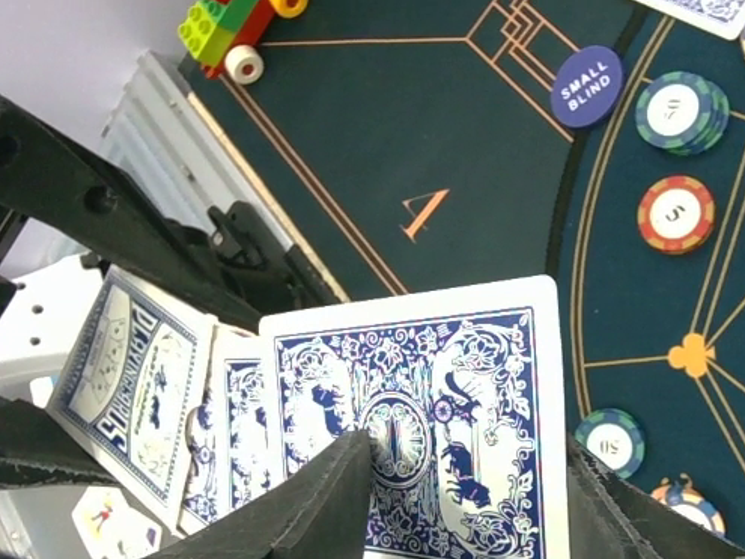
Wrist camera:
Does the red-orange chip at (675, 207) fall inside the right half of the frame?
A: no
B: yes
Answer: B: yes
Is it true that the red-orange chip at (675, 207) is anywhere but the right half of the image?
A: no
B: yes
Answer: A: no
